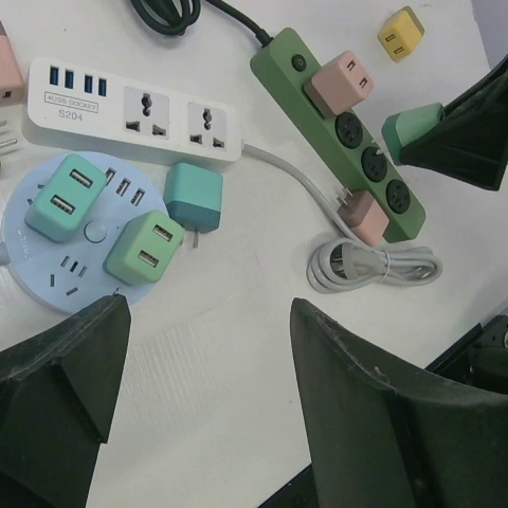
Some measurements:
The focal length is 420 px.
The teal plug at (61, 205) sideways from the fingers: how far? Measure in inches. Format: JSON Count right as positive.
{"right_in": -3.1}
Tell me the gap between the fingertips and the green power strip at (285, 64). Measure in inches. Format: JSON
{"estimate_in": 11.6}
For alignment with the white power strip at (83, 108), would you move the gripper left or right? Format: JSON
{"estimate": "left"}
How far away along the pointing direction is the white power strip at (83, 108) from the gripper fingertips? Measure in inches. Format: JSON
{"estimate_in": 6.4}
